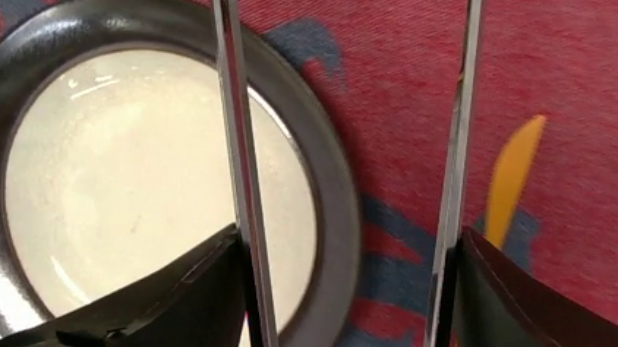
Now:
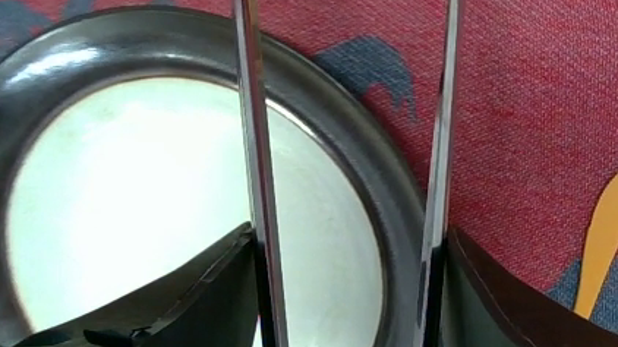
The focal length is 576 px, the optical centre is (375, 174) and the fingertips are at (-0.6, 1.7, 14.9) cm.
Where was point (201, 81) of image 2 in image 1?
[170, 53]
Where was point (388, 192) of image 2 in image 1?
[321, 148]
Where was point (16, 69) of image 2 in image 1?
[19, 42]
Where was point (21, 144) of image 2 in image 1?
[20, 106]
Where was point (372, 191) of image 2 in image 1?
[307, 147]
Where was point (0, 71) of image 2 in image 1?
[5, 43]
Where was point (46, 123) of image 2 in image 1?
[41, 88]
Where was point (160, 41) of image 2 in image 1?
[137, 19]
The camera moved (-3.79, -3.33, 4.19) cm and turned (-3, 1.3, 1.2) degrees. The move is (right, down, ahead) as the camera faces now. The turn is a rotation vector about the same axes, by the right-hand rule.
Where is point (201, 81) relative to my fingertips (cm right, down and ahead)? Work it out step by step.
In image 1: (170, 53)
Lens distortion: small
Without the rotation = (170, 53) rotated by (3, -1.3, -1.2) degrees = (150, 25)
Shift in y = 25 - 81 = -56 px
Pixels from centre = 25 - 174 = -149 px
Depth = (focal length * move down - pixels from centre * move ahead) / shift = (576 * (-3.33) - (-149) * 4.19) / (-56) = (-1918.08 - (-624.31)) / (-56) = -1293.77 / (-56) = 23.1 cm
Right of the camera = (x - centre x) * depth / focal length = (201 - 375) * 23.1 / 576 = -7.0 cm
Down from the camera = (y - centre y) * depth / focal length = (81 - 174) * 23.1 / 576 = -3.7 cm
From the fingertips = (right, down, depth) - fingertips = (-7.0, -3.7, 23.1) - (-0.6, 1.7, 14.9) = (-6.4, -5.4, 8.2) cm
Would the fingertips close on that exact spot? no
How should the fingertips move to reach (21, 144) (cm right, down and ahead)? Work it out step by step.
In image 1: (20, 106)
Lens distortion: small
Without the rotation = (20, 106) rotated by (3, -1.3, -1.2) degrees = (-3, 82)
Shift in y = 82 - 144 = -62 px
Pixels from centre = 82 - 174 = -92 px
Depth = (focal length * move down - pixels from centre * move ahead) / shift = (576 * (-3.33) - (-92) * 4.19) / (-62) = (-1918.08 - (-385.48)) / (-62) = -1532.6 / (-62) = 24.7 cm
Right of the camera ~ -15.4 cm
Down from the camera ~ -1.3 cm
From the fingertips = (right, down, depth) - fingertips = (-15.4, -1.3, 24.7) - (-0.6, 1.7, 14.9) = (-14.8, -3.0, 9.8) cm
Would the fingertips close on that exact spot? no
